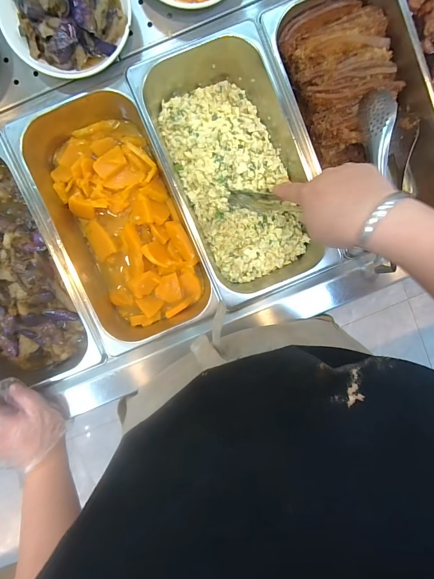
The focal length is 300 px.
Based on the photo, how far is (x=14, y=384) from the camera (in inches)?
15.30

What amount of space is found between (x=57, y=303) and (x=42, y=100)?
0.859ft

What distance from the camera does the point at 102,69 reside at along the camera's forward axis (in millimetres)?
368

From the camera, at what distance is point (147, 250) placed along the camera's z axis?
422 millimetres

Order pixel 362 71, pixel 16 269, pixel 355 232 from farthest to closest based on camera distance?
pixel 16 269 > pixel 362 71 > pixel 355 232

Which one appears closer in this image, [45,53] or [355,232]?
[355,232]

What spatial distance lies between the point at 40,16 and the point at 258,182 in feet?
1.012

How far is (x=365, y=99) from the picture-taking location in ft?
1.282

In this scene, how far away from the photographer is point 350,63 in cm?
38.0

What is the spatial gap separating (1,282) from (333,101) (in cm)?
50.5

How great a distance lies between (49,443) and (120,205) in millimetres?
322

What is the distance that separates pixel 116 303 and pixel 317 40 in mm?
432

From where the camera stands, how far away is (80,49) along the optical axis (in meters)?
0.353

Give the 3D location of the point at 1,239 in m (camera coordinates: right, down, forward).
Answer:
(-0.295, -0.068, 0.416)

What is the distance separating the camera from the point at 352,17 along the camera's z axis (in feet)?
1.244

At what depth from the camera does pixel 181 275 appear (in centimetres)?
45.3

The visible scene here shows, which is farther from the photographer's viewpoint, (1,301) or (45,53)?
(1,301)

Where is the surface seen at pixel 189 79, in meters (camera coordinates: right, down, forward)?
(-0.038, -0.289, 0.418)

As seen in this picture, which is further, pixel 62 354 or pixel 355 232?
pixel 62 354

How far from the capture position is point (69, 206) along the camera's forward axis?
0.429m

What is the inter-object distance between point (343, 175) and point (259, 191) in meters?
0.148

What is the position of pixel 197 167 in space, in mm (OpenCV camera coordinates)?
(-27, -172, 430)

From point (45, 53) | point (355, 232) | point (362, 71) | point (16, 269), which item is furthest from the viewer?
point (16, 269)
